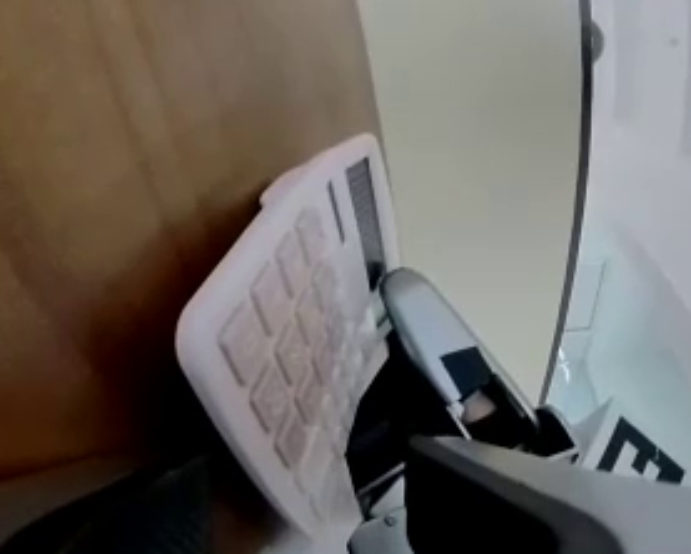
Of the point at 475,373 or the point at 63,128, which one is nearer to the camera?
the point at 63,128

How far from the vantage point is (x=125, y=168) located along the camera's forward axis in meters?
0.085

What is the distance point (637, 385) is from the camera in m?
2.912

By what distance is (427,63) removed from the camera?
1.308 ft

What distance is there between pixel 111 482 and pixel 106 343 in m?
0.035

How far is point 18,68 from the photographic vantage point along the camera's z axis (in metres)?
0.054

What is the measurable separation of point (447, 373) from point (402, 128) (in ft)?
1.191

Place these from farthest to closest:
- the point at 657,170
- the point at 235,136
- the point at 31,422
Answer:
the point at 657,170, the point at 235,136, the point at 31,422

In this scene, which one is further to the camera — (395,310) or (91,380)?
(395,310)

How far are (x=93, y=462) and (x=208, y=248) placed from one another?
72mm

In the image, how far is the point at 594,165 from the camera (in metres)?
3.357

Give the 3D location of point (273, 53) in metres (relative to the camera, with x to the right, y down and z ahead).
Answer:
(-0.035, -0.111, 0.168)

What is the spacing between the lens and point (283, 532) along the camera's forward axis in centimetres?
15.6

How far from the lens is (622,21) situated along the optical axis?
2.996 meters

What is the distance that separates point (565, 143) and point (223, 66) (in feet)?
1.453

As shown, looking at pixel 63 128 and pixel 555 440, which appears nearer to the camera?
pixel 63 128

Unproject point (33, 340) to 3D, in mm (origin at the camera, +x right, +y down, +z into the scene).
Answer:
(-61, 13, 61)

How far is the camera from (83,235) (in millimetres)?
73

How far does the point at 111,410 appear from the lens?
0.078m

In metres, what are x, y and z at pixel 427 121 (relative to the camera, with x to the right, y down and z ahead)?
(0.103, -0.192, 0.439)

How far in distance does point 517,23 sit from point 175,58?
0.412m

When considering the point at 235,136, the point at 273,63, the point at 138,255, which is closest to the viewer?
the point at 138,255

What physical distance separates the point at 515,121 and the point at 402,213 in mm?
191
